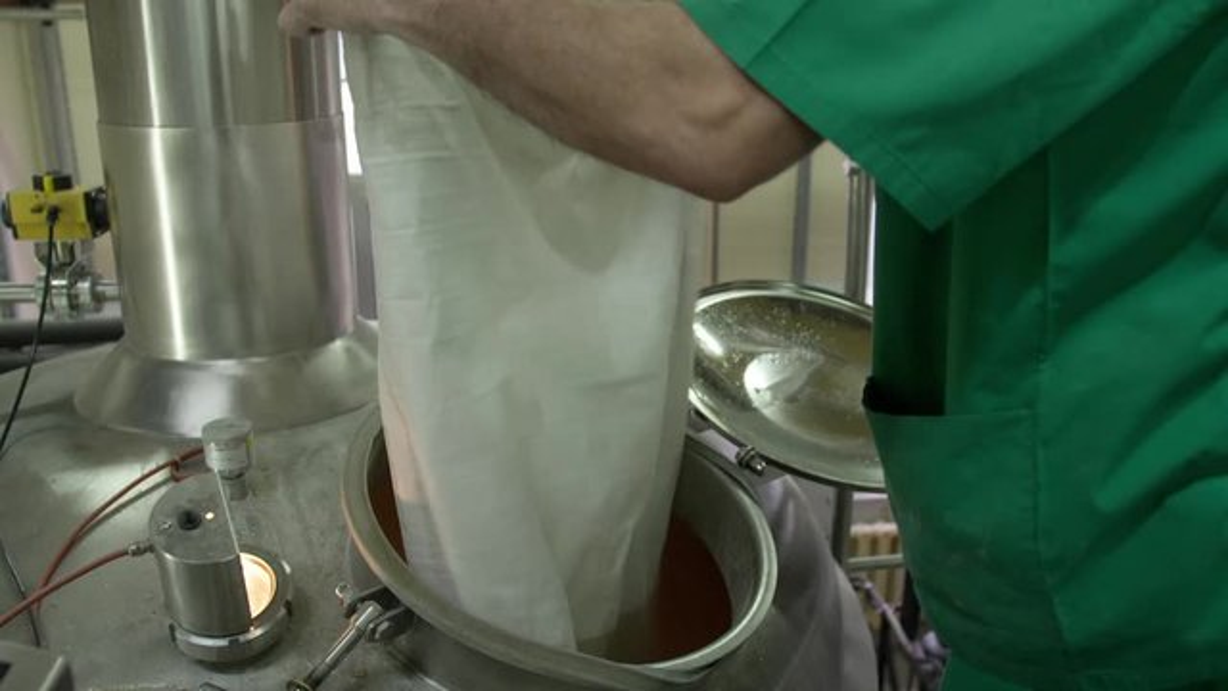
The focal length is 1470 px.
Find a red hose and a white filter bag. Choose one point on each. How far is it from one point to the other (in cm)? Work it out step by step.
Red hose: pixel (108, 505), depth ≈ 173.6 cm
White filter bag: pixel (524, 354), depth ≈ 159.9 cm
Gap across the image ≈ 53.3 cm
Depth gap = 173.6 − 159.9 = 13.7 cm
Straight-line distance = √(gap across the image² + depth gap²) = √(53.3² + 13.7²) = 55.0 cm
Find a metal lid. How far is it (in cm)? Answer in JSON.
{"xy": [787, 379], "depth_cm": 213.9}
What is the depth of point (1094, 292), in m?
1.459
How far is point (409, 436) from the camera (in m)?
1.582
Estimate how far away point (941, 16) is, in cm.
131.9
